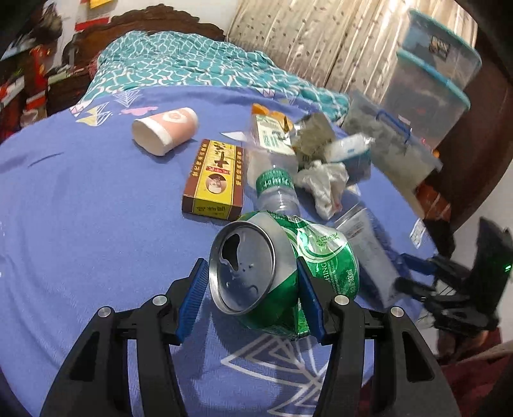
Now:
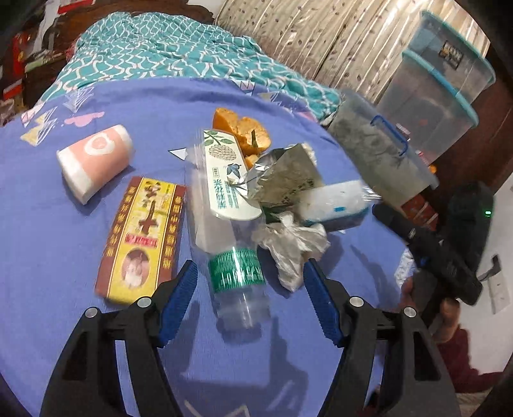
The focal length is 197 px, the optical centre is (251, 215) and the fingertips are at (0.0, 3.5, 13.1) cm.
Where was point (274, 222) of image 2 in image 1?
[308, 168]
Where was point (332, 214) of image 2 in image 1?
[346, 155]
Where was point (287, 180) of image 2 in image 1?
[315, 137]
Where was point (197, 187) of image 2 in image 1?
[251, 144]
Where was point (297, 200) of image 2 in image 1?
[322, 151]
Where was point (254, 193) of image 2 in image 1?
[295, 141]
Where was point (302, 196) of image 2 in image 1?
[325, 148]
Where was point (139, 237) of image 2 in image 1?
[216, 168]
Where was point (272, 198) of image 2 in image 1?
[305, 151]
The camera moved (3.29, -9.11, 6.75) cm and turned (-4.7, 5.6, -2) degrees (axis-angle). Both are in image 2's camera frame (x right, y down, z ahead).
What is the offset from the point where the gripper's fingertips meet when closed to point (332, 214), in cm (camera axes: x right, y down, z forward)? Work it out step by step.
Same point in image 1: (346, 155)
Lens distortion: too large to triangulate
Depth ~ 16.1 cm
Right of the camera ~ 7.0 cm
Down from the camera ~ -0.1 cm
Offset = (right, down, depth) - fingertips = (7.0, -0.1, 16.1) - (0.0, 3.5, 13.1) = (7.0, -3.6, 3.0) cm
If I closed now, would that point be between the fingertips? no
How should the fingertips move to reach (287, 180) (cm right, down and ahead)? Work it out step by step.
Same point in image 1: (315, 137)
Lens distortion: too large to triangulate
Depth ~ 16.2 cm
Right of the camera = (x - centre x) * depth / focal length = (287 - 251) * 16.2 / 197 = 3.0 cm
Down from the camera = (y - centre y) * depth / focal length = (180 - 215) * 16.2 / 197 = -2.9 cm
Offset = (right, down, depth) - fingertips = (3.0, -2.9, 16.2) - (0.0, 3.5, 13.1) = (3.0, -6.4, 3.1) cm
If I closed now, would that point be between the fingertips? no
